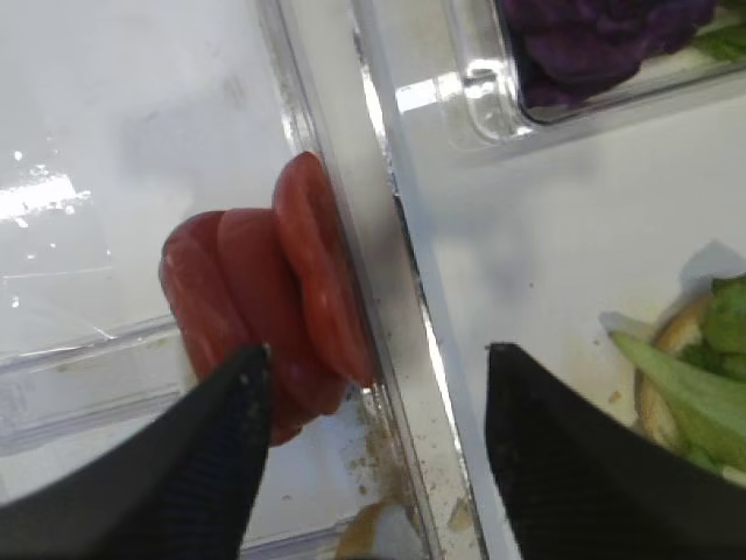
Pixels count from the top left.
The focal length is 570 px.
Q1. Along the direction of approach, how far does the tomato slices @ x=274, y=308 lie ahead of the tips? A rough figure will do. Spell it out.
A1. Five centimetres.

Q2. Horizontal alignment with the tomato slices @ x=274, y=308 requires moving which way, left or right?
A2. Left.

